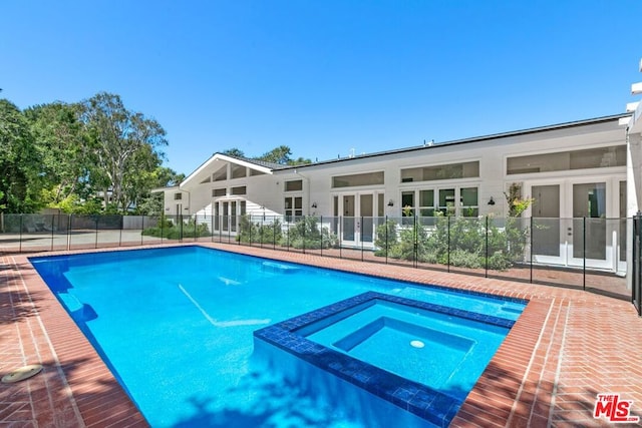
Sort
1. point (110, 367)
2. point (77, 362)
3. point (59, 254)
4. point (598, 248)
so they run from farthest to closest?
point (59, 254) > point (598, 248) > point (110, 367) > point (77, 362)

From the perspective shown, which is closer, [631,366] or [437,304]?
[631,366]

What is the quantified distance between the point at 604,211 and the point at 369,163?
721 cm

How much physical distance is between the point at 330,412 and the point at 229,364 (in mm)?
1628

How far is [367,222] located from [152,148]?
26.2 m

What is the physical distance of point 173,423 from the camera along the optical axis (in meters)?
2.80

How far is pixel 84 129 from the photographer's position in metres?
25.4

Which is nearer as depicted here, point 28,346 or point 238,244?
point 28,346

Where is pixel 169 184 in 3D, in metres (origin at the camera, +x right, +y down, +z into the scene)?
(-22.60, -4.33, 44.22)

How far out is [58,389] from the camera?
2.55 m

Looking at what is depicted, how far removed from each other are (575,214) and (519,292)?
418 cm

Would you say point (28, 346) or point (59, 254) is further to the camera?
point (59, 254)

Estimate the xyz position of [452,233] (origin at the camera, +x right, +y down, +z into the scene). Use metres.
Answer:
(4.01, 0.58, 9.05)

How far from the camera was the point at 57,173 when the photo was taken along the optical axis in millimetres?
20609

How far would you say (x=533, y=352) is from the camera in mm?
3410

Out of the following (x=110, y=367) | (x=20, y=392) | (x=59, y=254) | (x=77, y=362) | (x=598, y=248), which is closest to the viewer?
(x=20, y=392)

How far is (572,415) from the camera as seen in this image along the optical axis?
2.26 m

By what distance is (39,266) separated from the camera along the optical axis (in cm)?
1020

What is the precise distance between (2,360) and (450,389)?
190 inches

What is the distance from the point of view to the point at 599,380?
2781 mm

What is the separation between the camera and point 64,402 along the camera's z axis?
7.76ft

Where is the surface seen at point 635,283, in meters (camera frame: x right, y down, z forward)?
(5.46, 1.20, 5.16)

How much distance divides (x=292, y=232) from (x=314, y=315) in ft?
28.7
